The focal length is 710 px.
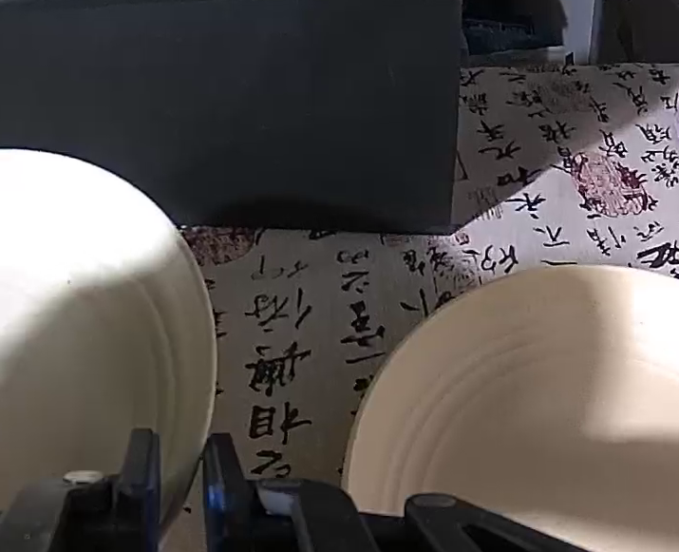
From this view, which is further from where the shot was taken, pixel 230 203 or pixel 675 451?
pixel 230 203

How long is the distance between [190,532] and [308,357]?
90 mm

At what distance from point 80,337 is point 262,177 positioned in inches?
6.29

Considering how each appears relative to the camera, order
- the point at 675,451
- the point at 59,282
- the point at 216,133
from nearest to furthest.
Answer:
the point at 59,282
the point at 675,451
the point at 216,133

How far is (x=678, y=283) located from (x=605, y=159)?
0.14 meters

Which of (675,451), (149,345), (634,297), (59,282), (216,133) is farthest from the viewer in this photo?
(216,133)

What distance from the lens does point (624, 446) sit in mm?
254

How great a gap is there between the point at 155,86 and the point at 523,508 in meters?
0.23

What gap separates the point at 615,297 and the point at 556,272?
0.03 m

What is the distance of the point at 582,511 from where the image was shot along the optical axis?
23.5cm

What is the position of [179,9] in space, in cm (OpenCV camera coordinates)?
(-6.3, -11.2, 27.6)

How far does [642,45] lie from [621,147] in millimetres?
881

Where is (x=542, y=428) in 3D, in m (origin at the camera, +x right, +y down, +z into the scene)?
(0.080, 0.057, 0.260)

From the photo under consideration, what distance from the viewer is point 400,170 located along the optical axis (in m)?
0.32

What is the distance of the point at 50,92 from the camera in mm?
307

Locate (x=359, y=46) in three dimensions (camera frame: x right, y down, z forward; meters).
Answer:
(0.011, -0.094, 0.281)

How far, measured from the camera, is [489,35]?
5.520ft

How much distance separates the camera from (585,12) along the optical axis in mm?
1377

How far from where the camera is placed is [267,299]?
1.020ft

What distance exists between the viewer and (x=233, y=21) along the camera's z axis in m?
0.28

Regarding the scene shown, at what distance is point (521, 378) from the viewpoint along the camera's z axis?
271mm

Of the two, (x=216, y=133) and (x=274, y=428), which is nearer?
(x=274, y=428)

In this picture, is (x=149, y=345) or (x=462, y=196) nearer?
(x=149, y=345)
